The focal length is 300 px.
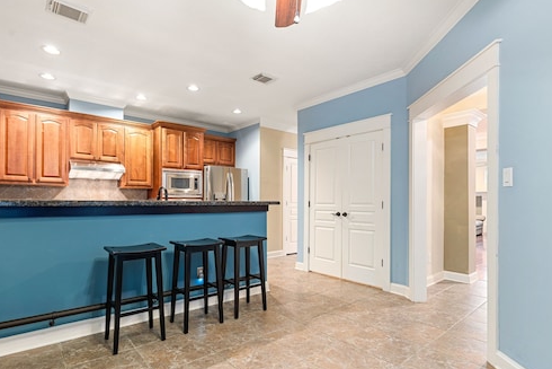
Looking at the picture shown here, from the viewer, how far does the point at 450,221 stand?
175 inches

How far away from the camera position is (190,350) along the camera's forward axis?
204 centimetres

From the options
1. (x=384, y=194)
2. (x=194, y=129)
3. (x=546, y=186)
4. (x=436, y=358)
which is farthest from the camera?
(x=194, y=129)

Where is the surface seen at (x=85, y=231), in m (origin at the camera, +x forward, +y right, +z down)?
(2.25, -1.56, 0.38)

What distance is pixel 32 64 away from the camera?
10.7 feet

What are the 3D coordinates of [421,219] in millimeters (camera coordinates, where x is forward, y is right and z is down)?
(3471, 1609, 402)

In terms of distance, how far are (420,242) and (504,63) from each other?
6.46 ft

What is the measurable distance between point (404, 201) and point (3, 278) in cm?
385

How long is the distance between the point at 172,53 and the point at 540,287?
3553 mm

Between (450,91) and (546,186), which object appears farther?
(450,91)

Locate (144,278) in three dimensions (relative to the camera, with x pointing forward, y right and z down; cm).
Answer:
(252, -119, 84)

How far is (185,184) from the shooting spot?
514cm

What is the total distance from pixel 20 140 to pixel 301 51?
3.83 metres

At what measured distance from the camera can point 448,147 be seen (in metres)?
4.50

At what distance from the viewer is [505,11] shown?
6.97ft

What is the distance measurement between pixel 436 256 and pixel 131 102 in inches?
202

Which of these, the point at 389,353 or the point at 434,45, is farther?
the point at 434,45

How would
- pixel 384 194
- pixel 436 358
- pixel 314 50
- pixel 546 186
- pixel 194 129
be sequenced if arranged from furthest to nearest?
pixel 194 129, pixel 384 194, pixel 314 50, pixel 436 358, pixel 546 186

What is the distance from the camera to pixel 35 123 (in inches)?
153

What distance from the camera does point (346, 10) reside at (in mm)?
2585

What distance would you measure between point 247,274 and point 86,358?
1.55 metres

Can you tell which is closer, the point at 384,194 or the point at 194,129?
the point at 384,194

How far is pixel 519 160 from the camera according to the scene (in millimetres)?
1939
